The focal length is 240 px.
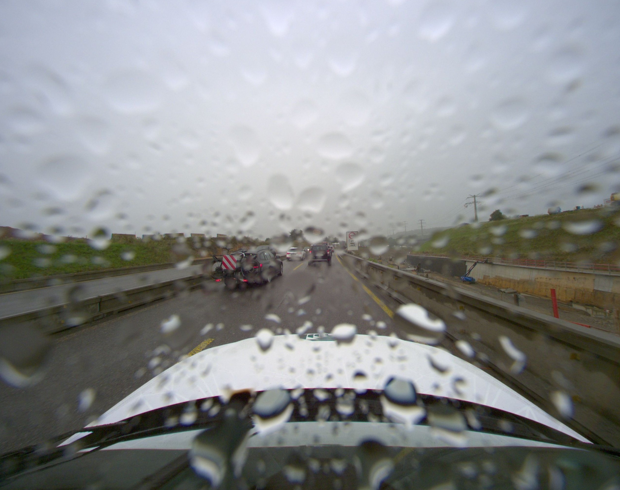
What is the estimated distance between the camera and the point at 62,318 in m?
4.79

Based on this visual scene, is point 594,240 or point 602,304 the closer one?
point 602,304

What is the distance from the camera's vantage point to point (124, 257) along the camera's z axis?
79.0 ft

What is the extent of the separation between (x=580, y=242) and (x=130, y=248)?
2735 inches

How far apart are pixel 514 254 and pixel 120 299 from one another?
6994 centimetres

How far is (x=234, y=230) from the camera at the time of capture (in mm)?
8129

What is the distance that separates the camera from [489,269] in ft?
186

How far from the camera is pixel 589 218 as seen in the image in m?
45.9

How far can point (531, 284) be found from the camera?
140ft

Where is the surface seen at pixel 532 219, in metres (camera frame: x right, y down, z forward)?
(65.25, -7.54, 67.71)

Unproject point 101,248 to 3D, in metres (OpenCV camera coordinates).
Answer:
(-20.12, 0.36, 23.46)

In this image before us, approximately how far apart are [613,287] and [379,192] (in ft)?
112

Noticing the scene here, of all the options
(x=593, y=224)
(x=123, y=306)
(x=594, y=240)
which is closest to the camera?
(x=123, y=306)

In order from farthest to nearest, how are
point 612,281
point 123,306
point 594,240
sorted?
point 594,240 → point 612,281 → point 123,306

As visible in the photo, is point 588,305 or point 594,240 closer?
point 588,305

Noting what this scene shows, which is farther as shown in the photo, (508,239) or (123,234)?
(508,239)

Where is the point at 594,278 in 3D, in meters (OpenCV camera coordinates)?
(39.54, 4.52, 32.00)

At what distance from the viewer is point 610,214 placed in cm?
4210

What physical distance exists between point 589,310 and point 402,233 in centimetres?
3091

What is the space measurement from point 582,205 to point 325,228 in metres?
88.2

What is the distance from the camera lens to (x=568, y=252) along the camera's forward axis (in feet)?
134

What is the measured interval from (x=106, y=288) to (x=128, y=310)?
517 centimetres

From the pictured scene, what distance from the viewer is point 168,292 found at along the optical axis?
775cm
